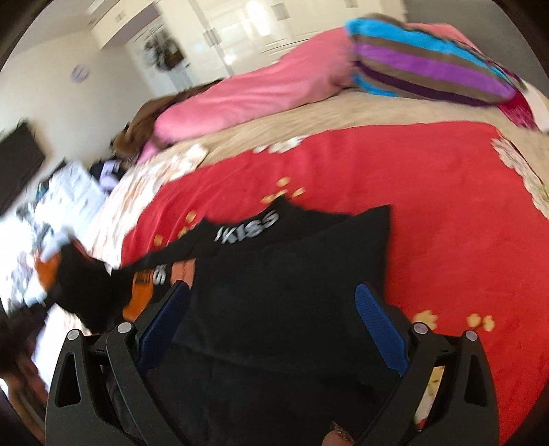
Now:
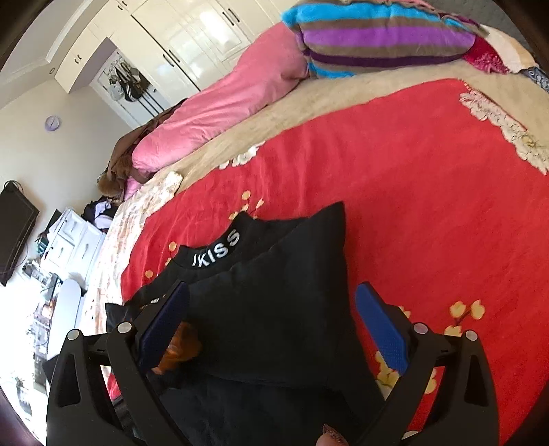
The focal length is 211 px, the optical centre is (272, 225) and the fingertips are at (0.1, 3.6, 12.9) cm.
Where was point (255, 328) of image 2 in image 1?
[285, 313]
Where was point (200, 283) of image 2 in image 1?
[222, 259]
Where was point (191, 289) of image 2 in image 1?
[210, 264]
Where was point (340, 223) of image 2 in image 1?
[386, 227]
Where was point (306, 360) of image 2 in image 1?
[337, 351]
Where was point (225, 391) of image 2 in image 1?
[233, 375]
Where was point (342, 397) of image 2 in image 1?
[372, 391]
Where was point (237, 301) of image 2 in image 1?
[266, 284]
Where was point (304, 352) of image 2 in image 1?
[335, 343]
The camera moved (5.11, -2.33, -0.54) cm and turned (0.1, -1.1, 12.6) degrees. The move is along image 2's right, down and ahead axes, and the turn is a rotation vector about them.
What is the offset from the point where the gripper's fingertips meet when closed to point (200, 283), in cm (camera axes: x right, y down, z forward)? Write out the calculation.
In image 1: (222, 259)
Lens distortion: too large to triangulate
Depth ≈ 26.8 cm
Right of the camera ≈ -9.9 cm
Down from the camera ≈ 7.9 cm
Offset = (right, down, depth) − fingertips = (-9.9, 7.9, 26.8) − (0.1, 3.6, 12.9) = (-10.0, 4.3, 13.9) cm
Is that point where the fingertips would close? no
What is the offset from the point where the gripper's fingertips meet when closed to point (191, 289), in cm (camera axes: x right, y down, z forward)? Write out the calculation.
In image 1: (210, 264)
Lens distortion: too large to triangulate
Depth ≈ 27.1 cm
Right of the camera ≈ -11.4 cm
Down from the camera ≈ 9.0 cm
Offset = (right, down, depth) − fingertips = (-11.4, 9.0, 27.1) − (0.1, 3.6, 12.9) = (-11.5, 5.4, 14.2) cm
Is that point where the fingertips would close? no
